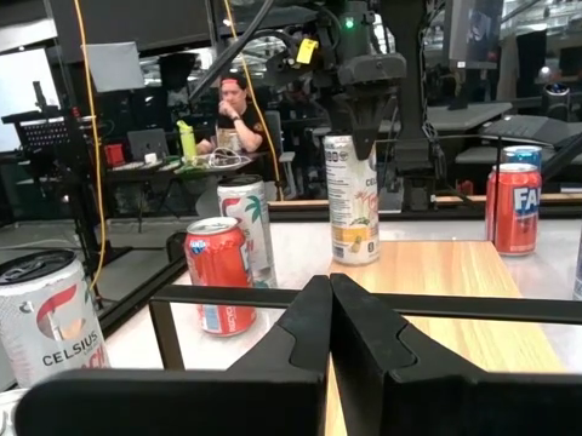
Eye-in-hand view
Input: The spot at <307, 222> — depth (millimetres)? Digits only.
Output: 807
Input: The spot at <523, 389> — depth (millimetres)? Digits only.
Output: 34
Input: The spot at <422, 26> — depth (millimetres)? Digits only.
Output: 608
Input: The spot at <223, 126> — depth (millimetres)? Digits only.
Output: 2798
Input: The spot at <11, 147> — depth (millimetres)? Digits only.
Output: 4010
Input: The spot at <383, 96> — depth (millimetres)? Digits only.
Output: 394
